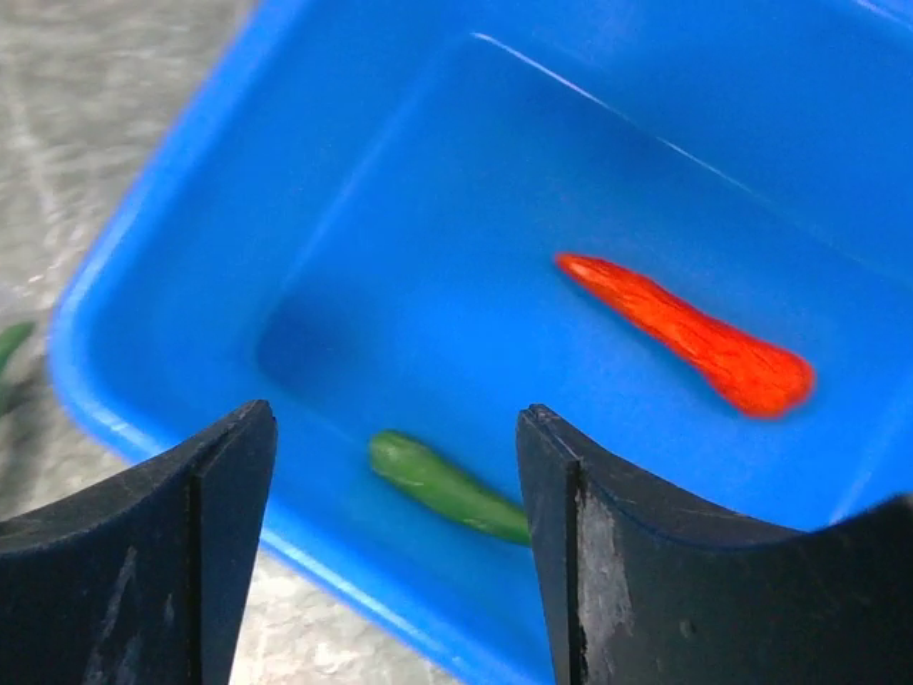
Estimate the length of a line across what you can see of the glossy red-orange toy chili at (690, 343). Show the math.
Physical size ≈ 12.0 cm
Endpoints: (588, 291), (804, 402)
Size in pixels = √((804 − 588)² + (402 − 291)²) = 243 px
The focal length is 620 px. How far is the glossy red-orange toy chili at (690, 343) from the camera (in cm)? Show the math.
Distance = focal length × physical size ÷ size in pixels = 620 × 12.0 ÷ 243 = 30.6 cm
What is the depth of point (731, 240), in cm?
34.7
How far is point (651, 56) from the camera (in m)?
0.316
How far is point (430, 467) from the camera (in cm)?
32.4
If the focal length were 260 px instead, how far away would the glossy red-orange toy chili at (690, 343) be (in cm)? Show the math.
Distance = focal length × physical size ÷ size in pixels = 260 × 12.0 ÷ 243 = 12.8 cm
